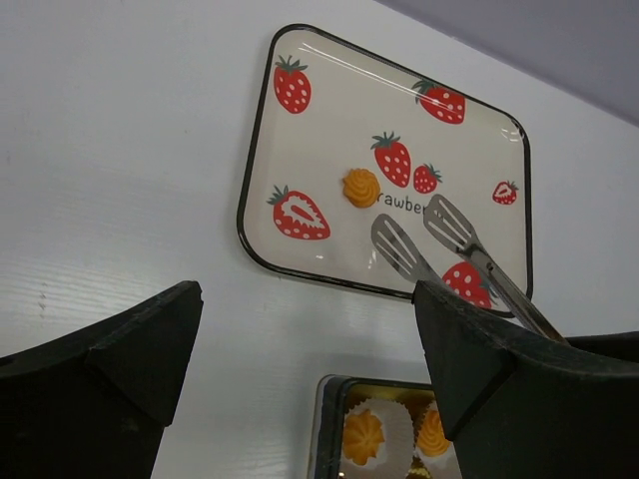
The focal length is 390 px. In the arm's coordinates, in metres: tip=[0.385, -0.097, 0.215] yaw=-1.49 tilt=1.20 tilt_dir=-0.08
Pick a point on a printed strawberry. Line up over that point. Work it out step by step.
Printed strawberry: pixel (298, 217)
Going straight down, the gripper lands at: (222, 325)
Error right in the image ≈ 0.062 m
Error up in the image ≈ 0.102 m
Image right, in the arm's axes = (cos(yaw), sin(yaw)) = (cos(-1.49), sin(-1.49)) = (0.081, -0.997)
Image up, in the arm's axes = (-sin(yaw), cos(yaw)) = (0.997, 0.081)
Move = error right × image right + error up × image up = 0.062 × (0.081, -0.997) + 0.102 × (0.997, 0.081) = (0.107, -0.054) m
Goal = tip + move = (0.385, -0.097) + (0.107, -0.054) = (0.492, -0.151) m
Distance to move = √(0.107² + (-0.054)²) = 0.120 m
Lined up already (within 0.02 m)? 0.120 ≥ 0.02, so no
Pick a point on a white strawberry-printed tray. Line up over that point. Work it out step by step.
White strawberry-printed tray: pixel (340, 109)
Going straight down, the gripper lands at: (222, 325)
Error right in the image ≈ 0.107 m
Error up in the image ≈ 0.228 m
Image right, in the arm's axes = (cos(yaw), sin(yaw)) = (cos(-1.49), sin(-1.49)) = (0.081, -0.997)
Image up, in the arm's axes = (-sin(yaw), cos(yaw)) = (0.997, 0.081)
Move = error right × image right + error up × image up = 0.107 × (0.081, -0.997) + 0.228 × (0.997, 0.081) = (0.236, -0.088) m
Goal = tip + move = (0.385, -0.097) + (0.236, -0.088) = (0.621, -0.185) m
Distance to move = √(0.236² + (-0.088)²) = 0.252 m
Lined up already (within 0.02 m)? 0.252 ≥ 0.02, so no
